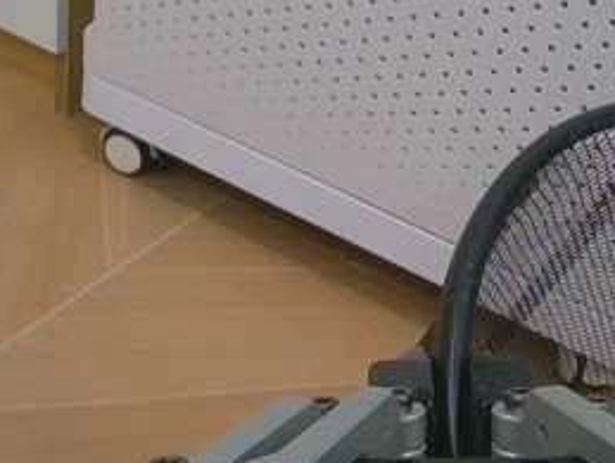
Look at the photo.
Operator: ok so point (371, 86) and point (29, 108), which one is further away from the camera in this shot
Return JSON.
Robot: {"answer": "point (29, 108)"}
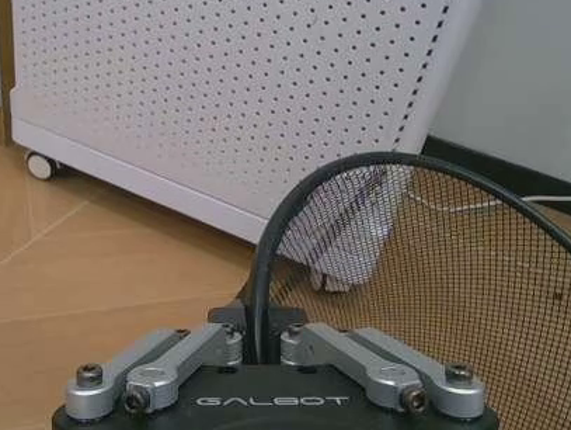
Operator: ok so point (149, 242) and point (104, 323), which one is further away from the camera in this shot
Return JSON.
Robot: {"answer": "point (149, 242)"}
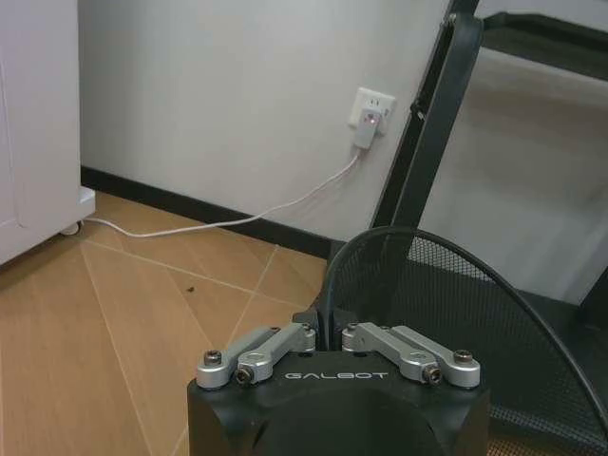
Operator: ok so point (115, 356) and point (276, 233), which one is further away from the camera in this shot
Return JSON.
Robot: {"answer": "point (276, 233)"}
